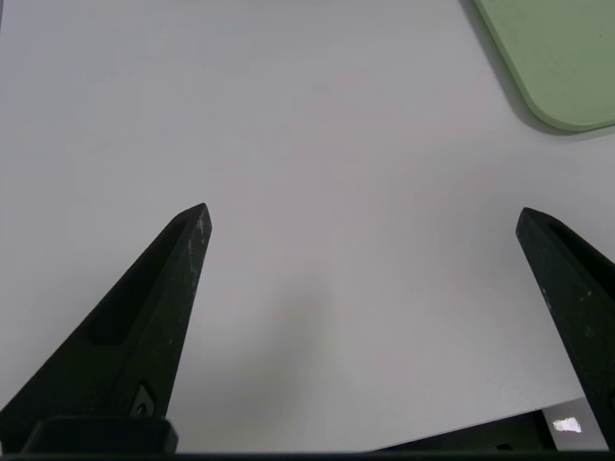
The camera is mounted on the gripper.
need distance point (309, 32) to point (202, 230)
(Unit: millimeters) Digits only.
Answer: 295
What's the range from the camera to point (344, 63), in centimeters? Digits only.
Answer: 34.1
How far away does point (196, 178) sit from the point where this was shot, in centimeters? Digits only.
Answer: 31.5
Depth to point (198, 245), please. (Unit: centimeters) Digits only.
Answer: 11.4
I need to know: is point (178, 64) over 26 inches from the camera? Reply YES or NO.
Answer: NO
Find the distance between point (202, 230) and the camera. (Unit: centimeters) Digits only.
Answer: 11.9
